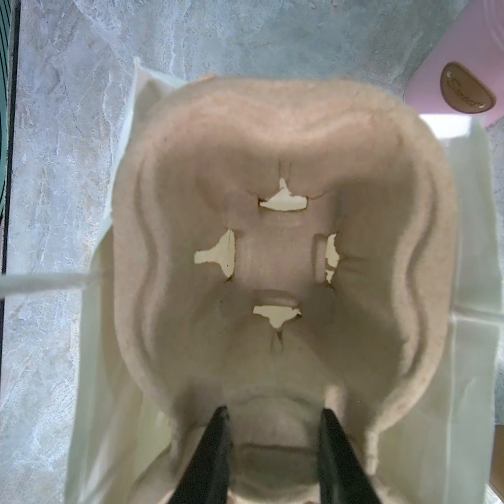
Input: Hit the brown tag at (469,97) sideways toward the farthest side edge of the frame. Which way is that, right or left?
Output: Left
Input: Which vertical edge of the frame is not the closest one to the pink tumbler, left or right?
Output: Left
